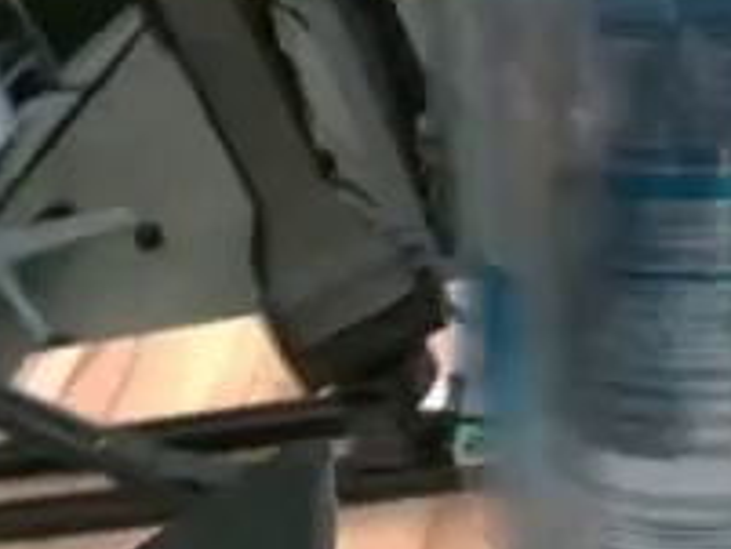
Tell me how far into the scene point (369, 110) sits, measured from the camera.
1783 millimetres
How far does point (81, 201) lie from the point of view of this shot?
3161 millimetres
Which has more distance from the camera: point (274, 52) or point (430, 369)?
Point (430, 369)
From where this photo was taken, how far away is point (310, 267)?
550 millimetres
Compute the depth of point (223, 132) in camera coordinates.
525 millimetres
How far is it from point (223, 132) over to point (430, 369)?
174 millimetres
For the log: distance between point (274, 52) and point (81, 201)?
2728 millimetres
